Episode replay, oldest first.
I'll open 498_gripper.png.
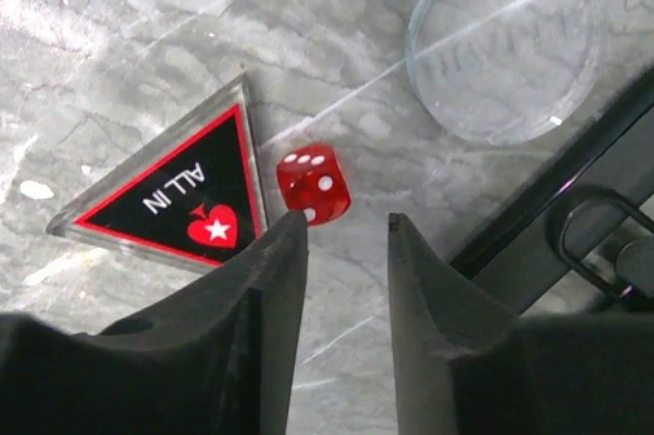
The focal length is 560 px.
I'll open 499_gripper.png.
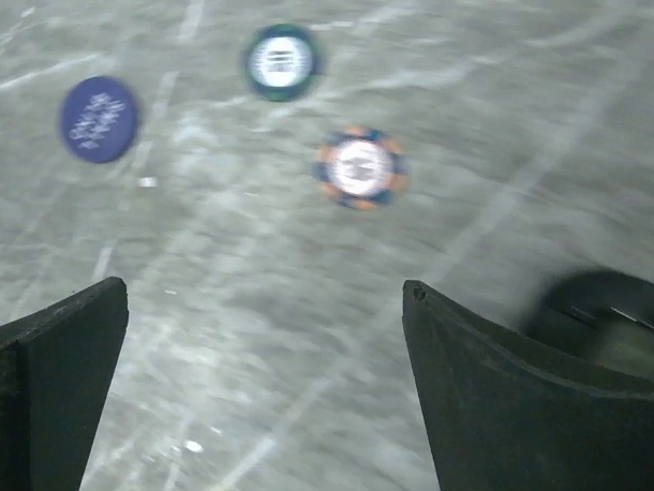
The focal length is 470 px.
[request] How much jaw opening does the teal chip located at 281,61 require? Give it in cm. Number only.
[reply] 4.1
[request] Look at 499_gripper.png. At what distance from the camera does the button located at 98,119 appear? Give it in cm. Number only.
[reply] 25.6
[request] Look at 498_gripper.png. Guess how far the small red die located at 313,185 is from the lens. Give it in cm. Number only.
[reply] 16.5
